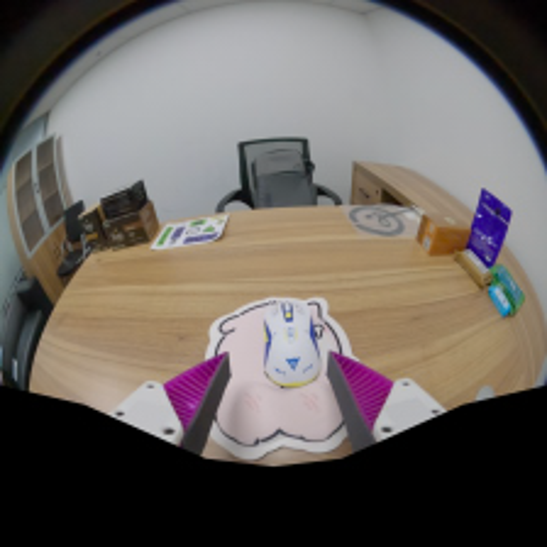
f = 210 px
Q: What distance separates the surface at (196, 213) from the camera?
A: Approximately 172.1 cm.
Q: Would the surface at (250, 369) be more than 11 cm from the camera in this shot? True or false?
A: True.
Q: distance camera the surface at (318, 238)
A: Approximately 46.7 cm.
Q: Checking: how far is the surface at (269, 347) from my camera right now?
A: Approximately 23.4 cm.
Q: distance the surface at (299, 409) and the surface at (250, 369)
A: Approximately 8.0 cm.
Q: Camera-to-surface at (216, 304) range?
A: Approximately 33.7 cm.
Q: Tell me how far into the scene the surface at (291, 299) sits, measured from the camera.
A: Approximately 33.4 cm.
